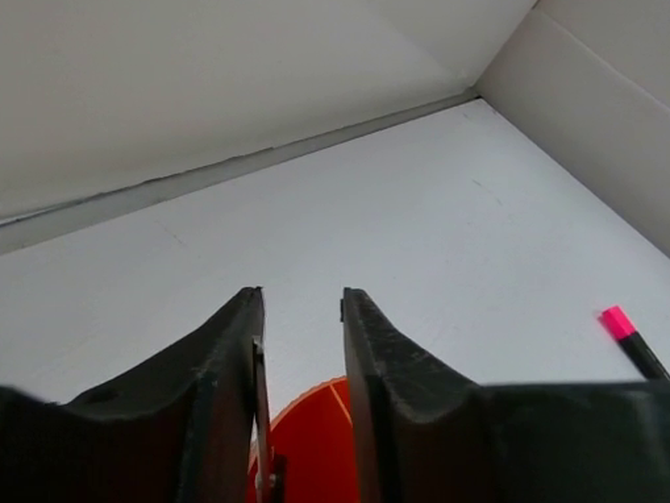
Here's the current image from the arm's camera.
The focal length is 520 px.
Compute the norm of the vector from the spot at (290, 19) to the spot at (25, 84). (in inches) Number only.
7.3
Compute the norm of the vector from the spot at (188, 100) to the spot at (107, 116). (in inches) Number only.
2.4
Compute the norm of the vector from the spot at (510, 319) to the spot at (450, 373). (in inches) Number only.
16.2
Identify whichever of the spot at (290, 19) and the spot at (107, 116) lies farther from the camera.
spot at (290, 19)
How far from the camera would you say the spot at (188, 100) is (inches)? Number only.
13.5
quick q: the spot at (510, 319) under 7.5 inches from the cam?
No.
